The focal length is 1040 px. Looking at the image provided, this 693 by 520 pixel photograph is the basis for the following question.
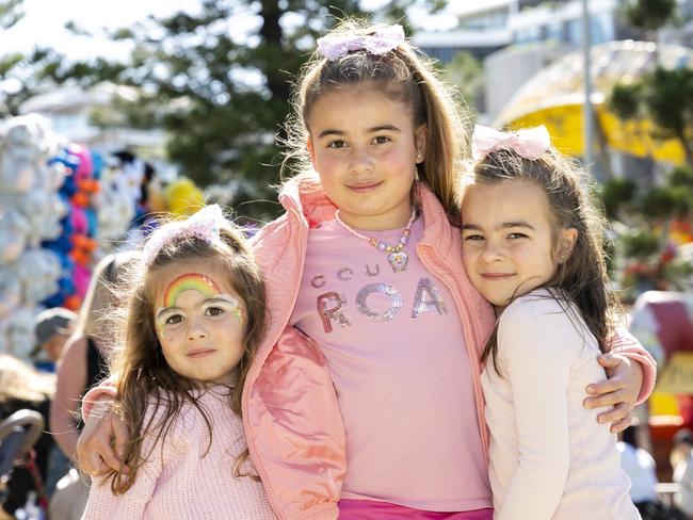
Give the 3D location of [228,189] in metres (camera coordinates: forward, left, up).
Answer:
(14.44, 1.63, 0.98)

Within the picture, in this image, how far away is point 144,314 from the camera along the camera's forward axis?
256 cm

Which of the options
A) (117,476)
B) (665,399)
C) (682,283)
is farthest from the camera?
(682,283)

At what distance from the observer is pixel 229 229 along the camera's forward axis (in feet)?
8.54

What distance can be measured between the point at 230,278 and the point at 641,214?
11.4 meters

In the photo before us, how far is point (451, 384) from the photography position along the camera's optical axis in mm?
2439

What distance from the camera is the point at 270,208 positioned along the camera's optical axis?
13.2 m

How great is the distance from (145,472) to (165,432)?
0.33ft

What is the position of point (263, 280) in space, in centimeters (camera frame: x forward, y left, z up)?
(254, 20, -5)

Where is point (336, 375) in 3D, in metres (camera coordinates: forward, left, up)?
(2.45, 0.02, -0.27)

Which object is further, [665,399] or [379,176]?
[665,399]

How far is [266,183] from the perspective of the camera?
13.1m

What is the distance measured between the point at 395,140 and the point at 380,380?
1.91 feet

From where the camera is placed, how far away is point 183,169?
47.3 feet

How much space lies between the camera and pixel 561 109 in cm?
1983

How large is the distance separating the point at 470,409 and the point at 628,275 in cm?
1118

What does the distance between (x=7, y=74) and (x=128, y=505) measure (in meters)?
10.1

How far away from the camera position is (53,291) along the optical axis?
25.6 ft

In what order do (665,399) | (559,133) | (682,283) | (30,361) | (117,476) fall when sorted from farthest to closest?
(559,133), (682,283), (665,399), (30,361), (117,476)

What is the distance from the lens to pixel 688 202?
1272cm

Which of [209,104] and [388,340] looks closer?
[388,340]

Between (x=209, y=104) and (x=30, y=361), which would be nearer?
(x=30, y=361)

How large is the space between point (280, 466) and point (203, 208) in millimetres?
726
